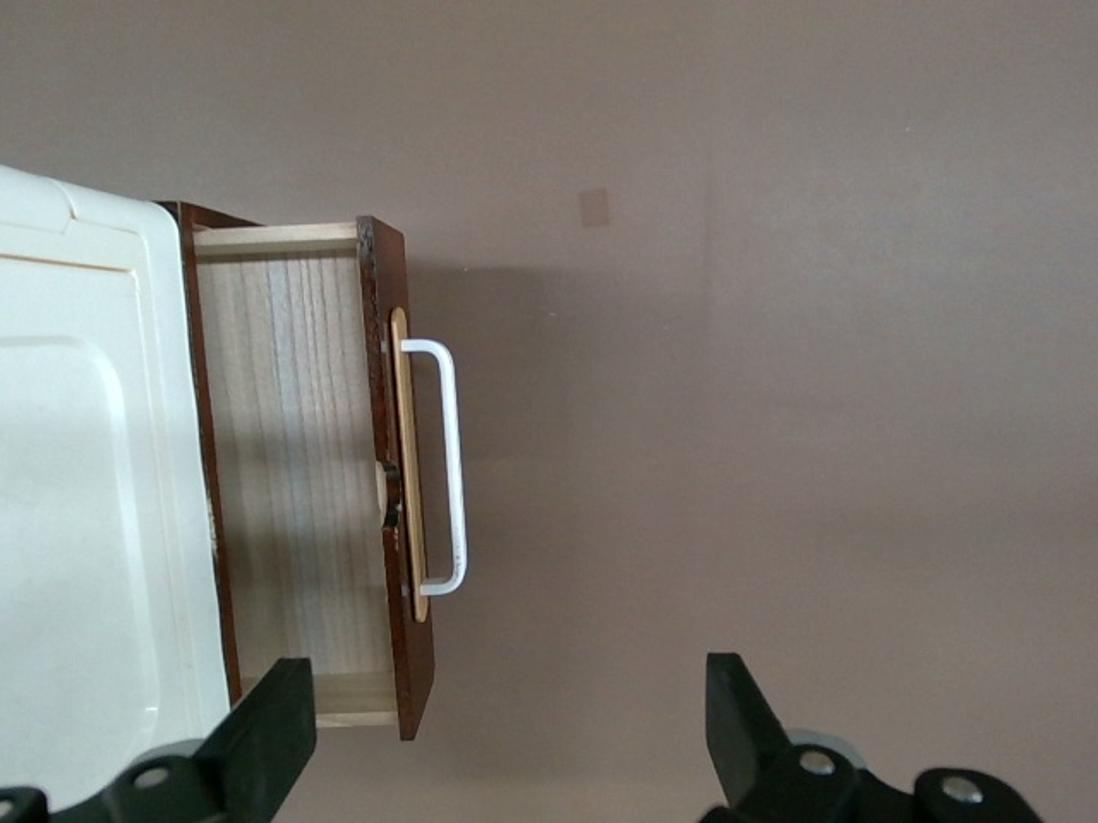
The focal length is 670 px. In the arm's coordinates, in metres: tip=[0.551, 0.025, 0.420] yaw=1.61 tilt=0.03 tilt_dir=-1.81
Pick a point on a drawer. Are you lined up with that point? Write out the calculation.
Drawer: pixel (299, 470)
Going straight down, the gripper lands at: (553, 406)
Gap right in the picture ≈ -0.164 m
Gap up in the picture ≈ -0.023 m
Picture right, in the arm's axes = (cos(yaw), sin(yaw)) = (cos(1.61), sin(1.61)) = (-0.039, 0.999)
Picture up, in the arm's axes = (-sin(yaw), cos(yaw)) = (-0.999, -0.039)
Move = gap right × picture right + gap up × picture up = -0.164 × (-0.039, 0.999) + (-0.023) × (-0.999, -0.039) = (0.029, -0.163) m
Goal = tip + move = (0.551, 0.025) + (0.029, -0.163) = (0.580, -0.138) m
Length of the move = √(0.029² + (-0.163)²) = 0.166 m
Lined up (within 0.02 m)? 0.166 ≥ 0.02, so no
